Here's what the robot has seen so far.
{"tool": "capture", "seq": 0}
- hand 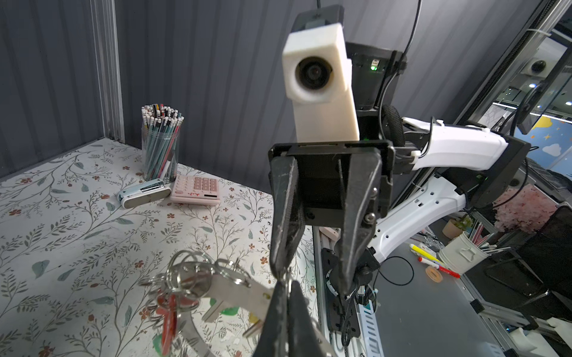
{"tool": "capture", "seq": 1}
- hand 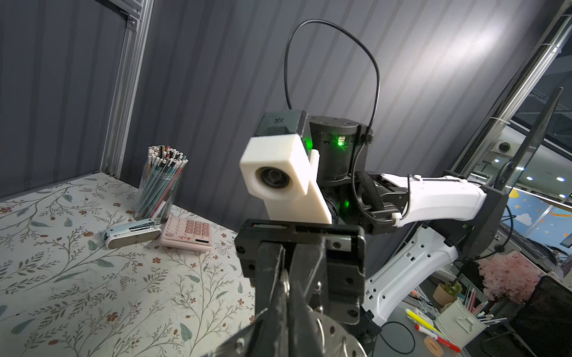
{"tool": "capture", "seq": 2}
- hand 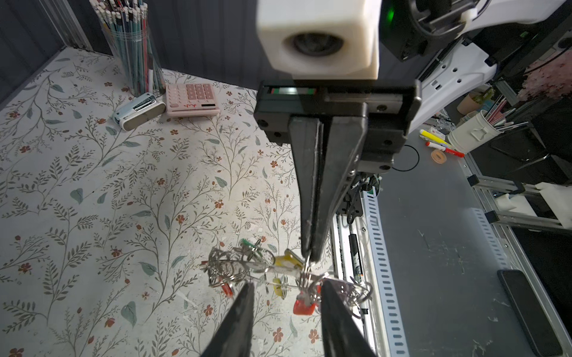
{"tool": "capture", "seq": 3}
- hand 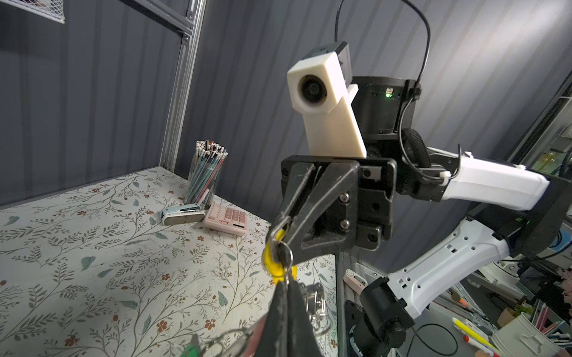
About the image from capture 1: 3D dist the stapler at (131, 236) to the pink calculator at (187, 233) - 120 mm
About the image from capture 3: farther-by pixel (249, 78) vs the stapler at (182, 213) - 118 mm
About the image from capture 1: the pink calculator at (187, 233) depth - 534 mm
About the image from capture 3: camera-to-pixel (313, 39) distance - 583 mm
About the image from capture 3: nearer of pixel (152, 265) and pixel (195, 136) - Pixel (152, 265)
